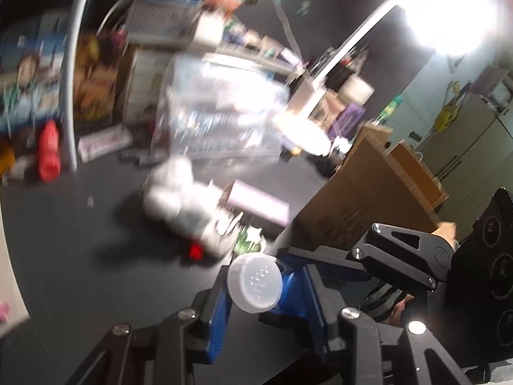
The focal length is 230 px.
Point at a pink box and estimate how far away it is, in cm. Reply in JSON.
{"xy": [257, 205], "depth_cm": 29.8}
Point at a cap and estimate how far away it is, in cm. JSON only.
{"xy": [256, 283], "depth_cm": 10.6}
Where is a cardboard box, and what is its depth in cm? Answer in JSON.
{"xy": [372, 191], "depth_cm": 24.9}
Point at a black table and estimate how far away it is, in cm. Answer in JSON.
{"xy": [83, 275], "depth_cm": 16.5}
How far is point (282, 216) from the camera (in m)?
0.309
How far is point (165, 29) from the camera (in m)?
0.215
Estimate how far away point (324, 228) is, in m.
0.325
